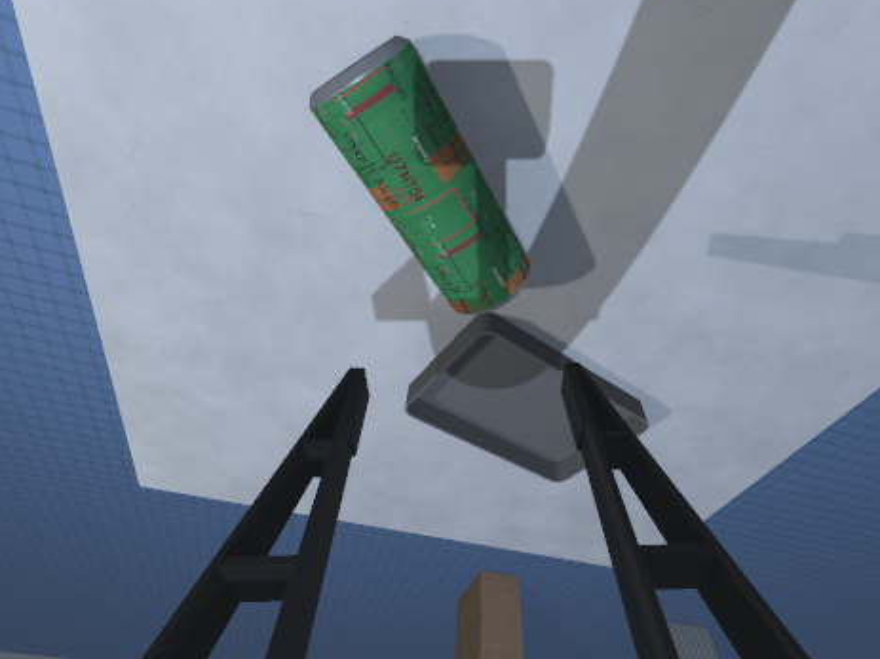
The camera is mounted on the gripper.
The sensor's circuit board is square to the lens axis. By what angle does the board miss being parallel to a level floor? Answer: Roughly 41°.
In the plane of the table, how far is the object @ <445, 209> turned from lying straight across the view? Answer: Roughly 59°.
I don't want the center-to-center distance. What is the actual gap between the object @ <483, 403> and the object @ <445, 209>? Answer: Roughly 0.03 m.
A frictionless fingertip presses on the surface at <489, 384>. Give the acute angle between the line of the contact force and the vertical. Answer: Roughly 0°.
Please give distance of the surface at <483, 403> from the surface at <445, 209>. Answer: Roughly 0.20 m.
